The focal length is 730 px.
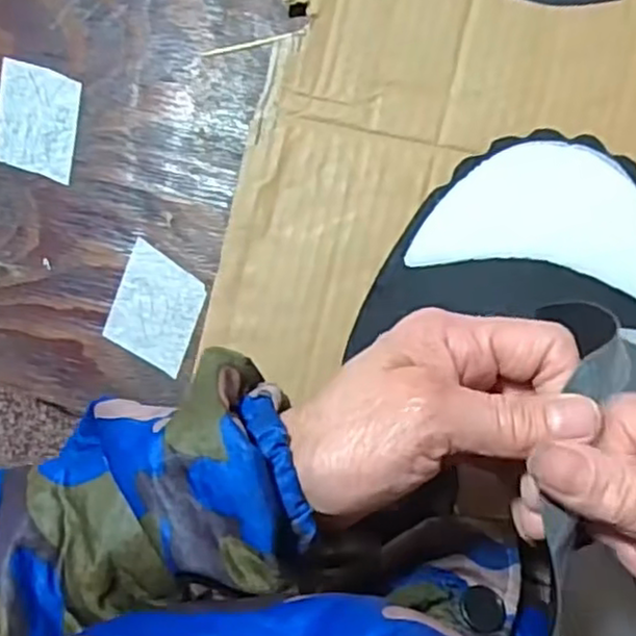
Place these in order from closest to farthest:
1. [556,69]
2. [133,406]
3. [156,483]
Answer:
[156,483] → [133,406] → [556,69]

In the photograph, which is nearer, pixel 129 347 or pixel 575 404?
pixel 575 404

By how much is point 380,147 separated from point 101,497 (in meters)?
0.235

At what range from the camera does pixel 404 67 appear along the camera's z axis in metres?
0.393

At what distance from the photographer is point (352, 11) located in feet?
1.292

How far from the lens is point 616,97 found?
38.2 centimetres

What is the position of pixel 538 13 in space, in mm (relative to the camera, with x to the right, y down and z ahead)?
(113, -156, 386)

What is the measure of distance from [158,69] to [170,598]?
0.953 feet

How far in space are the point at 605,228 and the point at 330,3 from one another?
185mm

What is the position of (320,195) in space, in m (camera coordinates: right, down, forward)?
(0.001, -0.065, 0.392)

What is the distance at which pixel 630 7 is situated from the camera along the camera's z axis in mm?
382

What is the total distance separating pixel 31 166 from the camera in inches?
16.24

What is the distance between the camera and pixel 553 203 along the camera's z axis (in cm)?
37.8

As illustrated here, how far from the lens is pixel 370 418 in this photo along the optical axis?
0.236 m

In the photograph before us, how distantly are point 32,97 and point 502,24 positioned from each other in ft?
0.858

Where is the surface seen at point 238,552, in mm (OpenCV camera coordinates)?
(-25, 74, 227)

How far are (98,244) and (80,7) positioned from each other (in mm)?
134

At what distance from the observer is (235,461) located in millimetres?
227

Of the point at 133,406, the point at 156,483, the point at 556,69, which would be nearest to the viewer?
the point at 156,483

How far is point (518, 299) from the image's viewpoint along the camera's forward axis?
1.260ft

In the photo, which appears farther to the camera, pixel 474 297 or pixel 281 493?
pixel 474 297

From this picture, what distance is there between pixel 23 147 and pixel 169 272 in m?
0.112

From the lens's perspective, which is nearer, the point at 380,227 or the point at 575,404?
the point at 575,404
